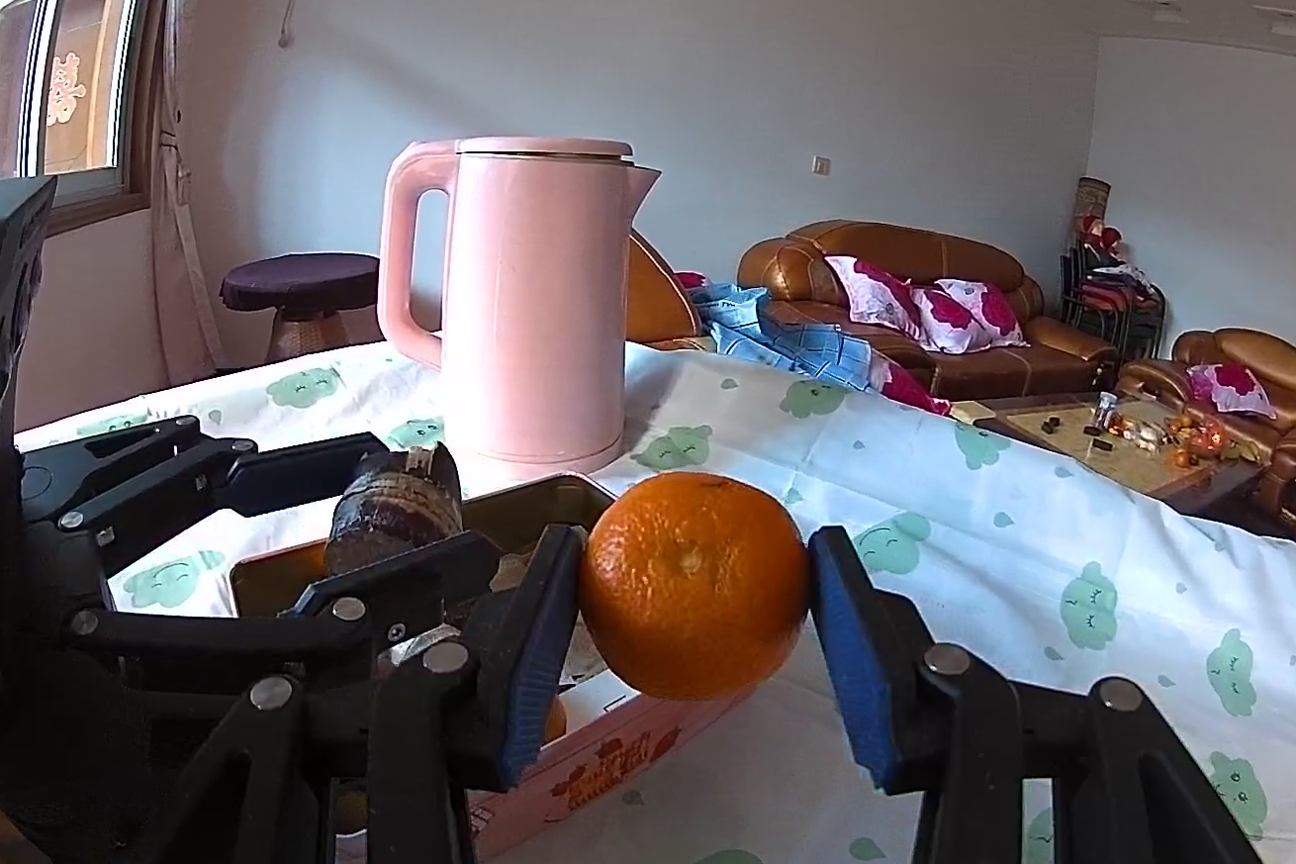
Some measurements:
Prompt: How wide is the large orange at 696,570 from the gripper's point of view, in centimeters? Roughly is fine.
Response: Best guess: 4 centimeters.

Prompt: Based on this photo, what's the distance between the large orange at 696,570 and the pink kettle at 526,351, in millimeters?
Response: It's about 305 millimeters.

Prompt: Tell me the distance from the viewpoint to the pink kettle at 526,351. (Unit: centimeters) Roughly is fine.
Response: It's roughly 38 centimeters from the lens.

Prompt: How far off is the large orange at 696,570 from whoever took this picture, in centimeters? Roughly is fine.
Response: Its depth is about 10 centimeters.

